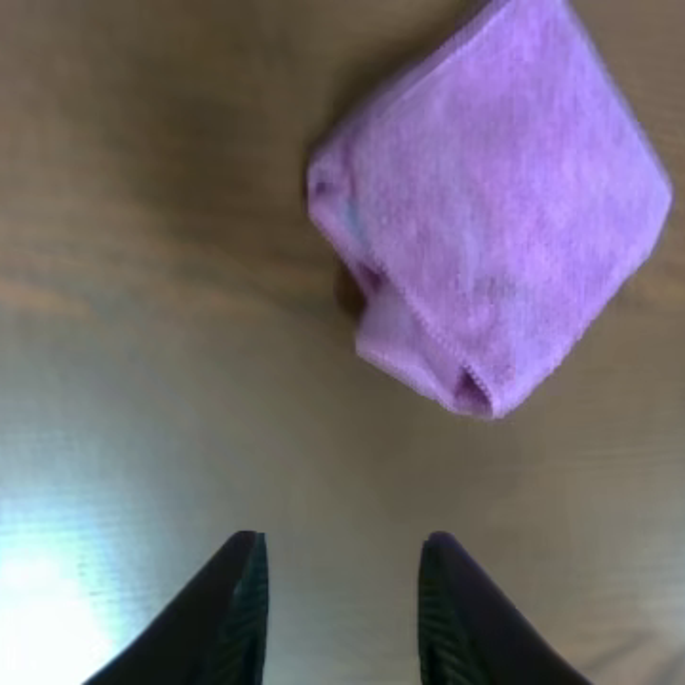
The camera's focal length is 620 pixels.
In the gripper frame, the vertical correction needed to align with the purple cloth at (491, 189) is two centimetres up.
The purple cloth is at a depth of twenty-five centimetres.
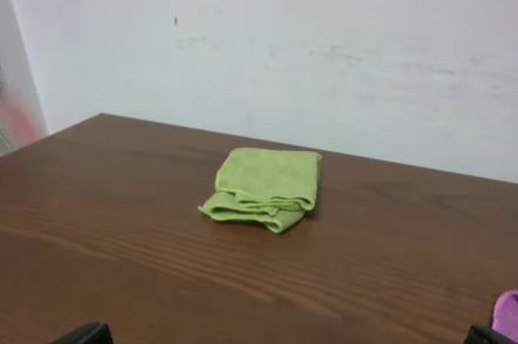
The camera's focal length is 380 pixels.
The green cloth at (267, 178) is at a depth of forty-five centimetres.
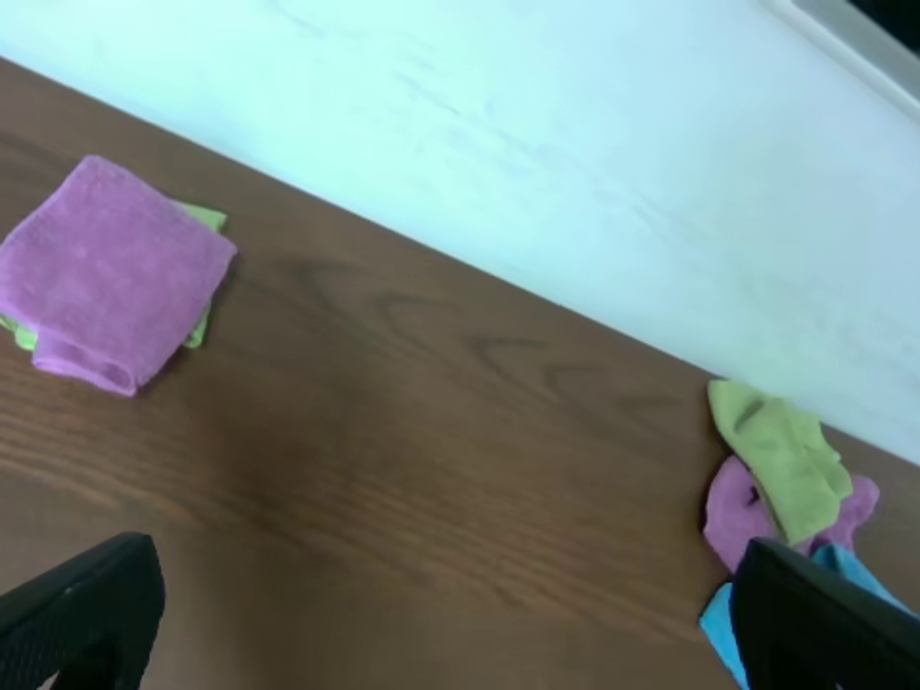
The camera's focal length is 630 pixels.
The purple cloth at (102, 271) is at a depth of forty-three centimetres.
